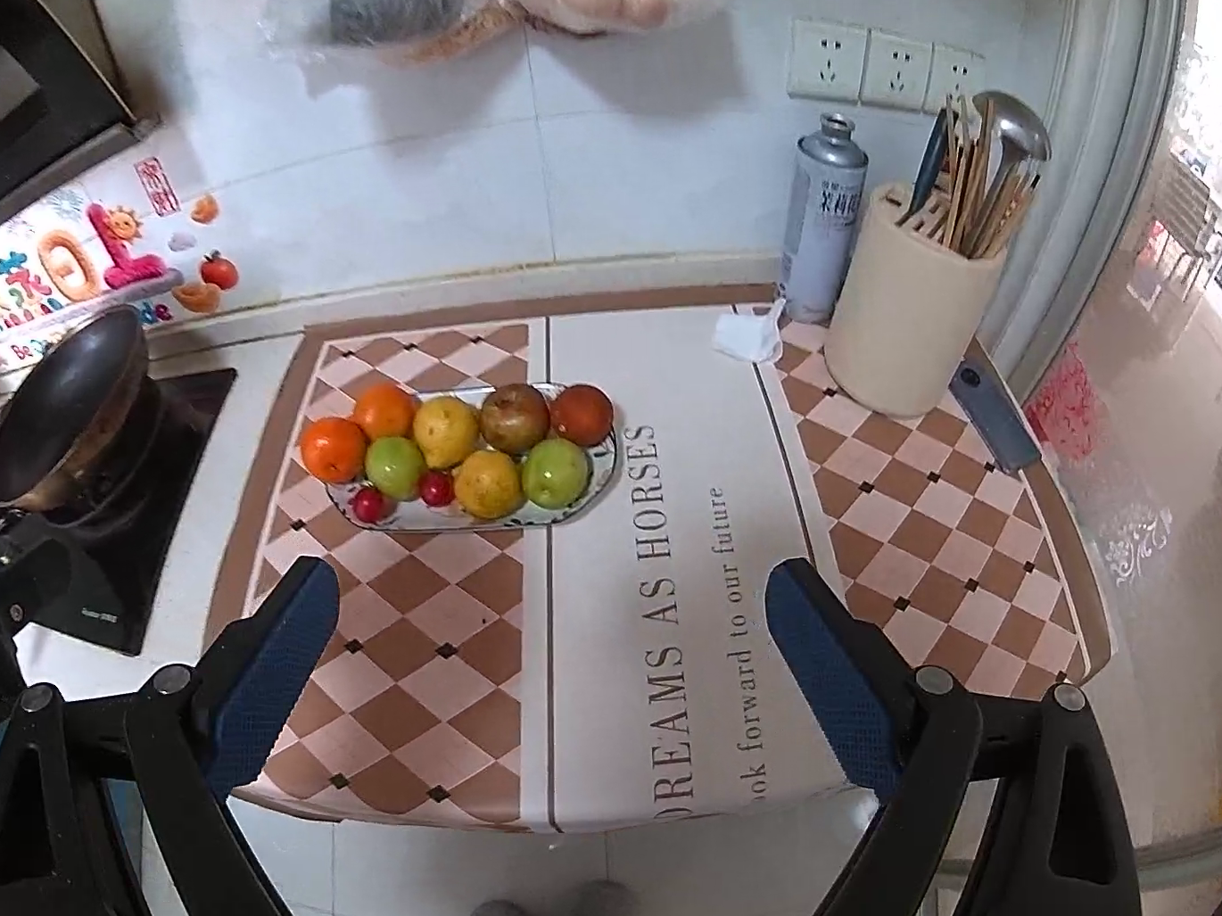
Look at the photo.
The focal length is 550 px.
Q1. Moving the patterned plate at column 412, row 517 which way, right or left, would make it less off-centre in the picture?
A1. right

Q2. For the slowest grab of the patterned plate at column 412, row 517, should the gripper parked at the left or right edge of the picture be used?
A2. right

